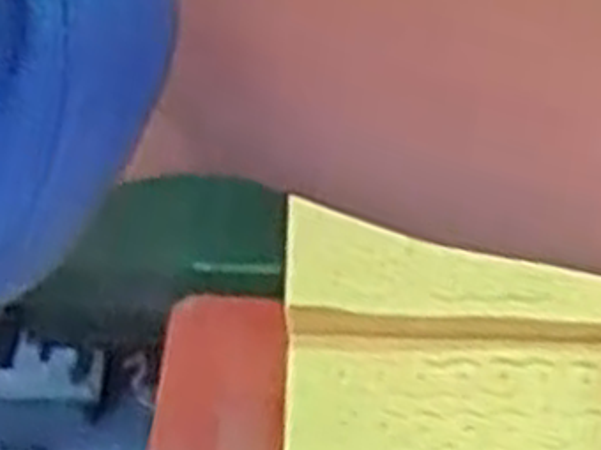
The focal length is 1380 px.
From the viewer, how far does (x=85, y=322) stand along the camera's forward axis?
2.815ft

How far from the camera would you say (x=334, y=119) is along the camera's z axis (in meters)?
0.308

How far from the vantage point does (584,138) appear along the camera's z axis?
27.7cm

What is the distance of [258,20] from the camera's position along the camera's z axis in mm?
311

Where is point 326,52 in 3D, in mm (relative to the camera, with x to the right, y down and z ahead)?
(6, -38, 305)

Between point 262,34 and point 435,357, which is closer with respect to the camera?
point 262,34

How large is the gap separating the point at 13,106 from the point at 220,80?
4.6 centimetres

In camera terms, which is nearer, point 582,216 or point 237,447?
point 582,216

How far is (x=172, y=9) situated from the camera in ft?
1.024

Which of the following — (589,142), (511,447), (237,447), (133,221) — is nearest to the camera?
(589,142)

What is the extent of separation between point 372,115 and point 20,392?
1064mm

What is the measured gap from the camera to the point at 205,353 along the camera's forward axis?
782mm

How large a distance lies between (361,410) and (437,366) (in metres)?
0.041

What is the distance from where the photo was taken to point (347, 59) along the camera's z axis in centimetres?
30.3

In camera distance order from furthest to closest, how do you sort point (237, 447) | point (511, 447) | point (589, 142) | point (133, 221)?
1. point (133, 221)
2. point (237, 447)
3. point (511, 447)
4. point (589, 142)

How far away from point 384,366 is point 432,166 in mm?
313

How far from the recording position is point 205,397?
76.9cm

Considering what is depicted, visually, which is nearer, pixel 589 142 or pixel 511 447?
pixel 589 142

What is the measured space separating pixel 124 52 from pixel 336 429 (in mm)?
303

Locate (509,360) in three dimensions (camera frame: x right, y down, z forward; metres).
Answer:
(0.092, 0.060, 0.604)

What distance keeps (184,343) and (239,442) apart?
7.1 centimetres

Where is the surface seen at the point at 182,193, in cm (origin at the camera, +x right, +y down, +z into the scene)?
(-6.9, -1.9, 82.1)

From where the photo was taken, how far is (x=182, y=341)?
79.0 centimetres
